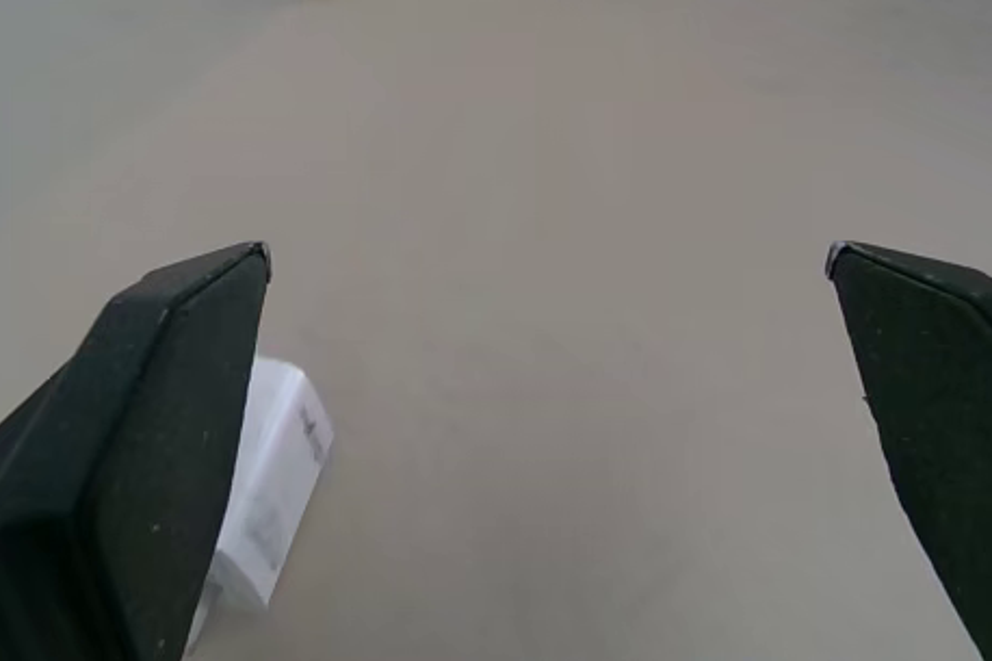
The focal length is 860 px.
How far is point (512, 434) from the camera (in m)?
0.22
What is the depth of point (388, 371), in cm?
23.3
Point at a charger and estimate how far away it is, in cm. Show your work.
Location: (267, 493)
Opposite edges: (244, 609), (300, 370)
Size in the image = √((300 - 244)² + (609 - 370)²) = 245 px
True size ≈ 5.5 cm
Depth = focal length · true size / size in the image = 860 · 5.5 / 245 = 19.3 cm
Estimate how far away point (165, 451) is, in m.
0.07
